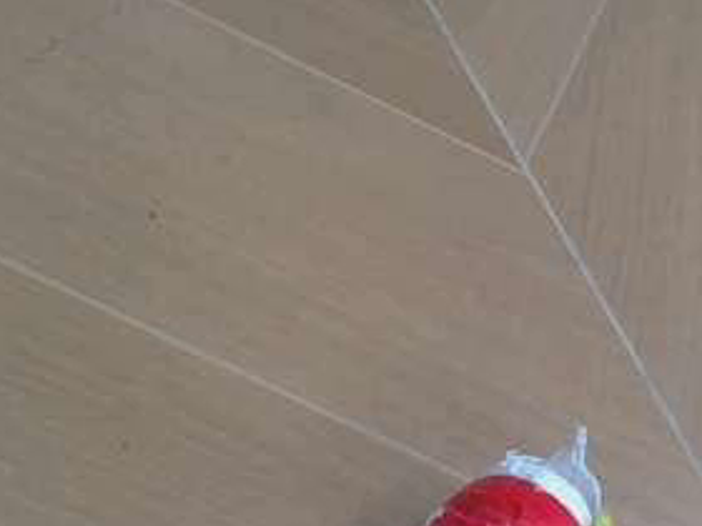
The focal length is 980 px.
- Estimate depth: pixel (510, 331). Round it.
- 14 inches
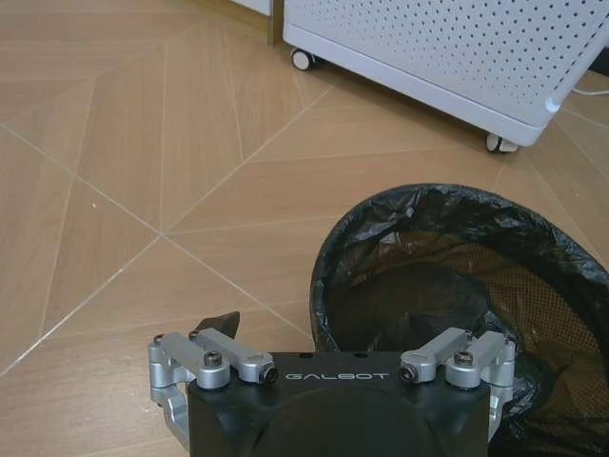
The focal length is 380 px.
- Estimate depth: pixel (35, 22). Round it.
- 36 inches
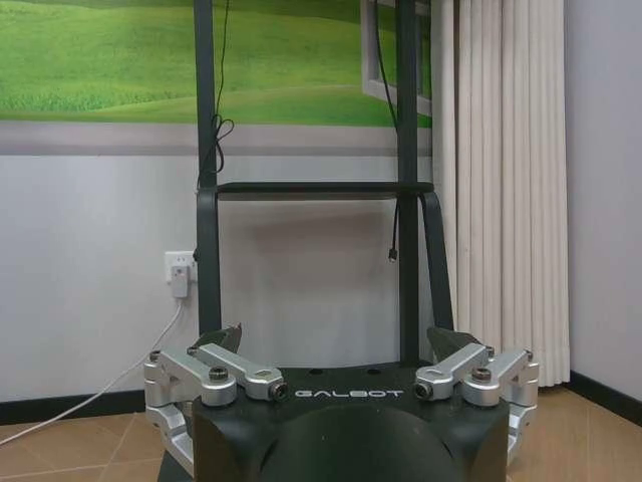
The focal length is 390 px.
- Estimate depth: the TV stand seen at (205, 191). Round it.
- 33 inches
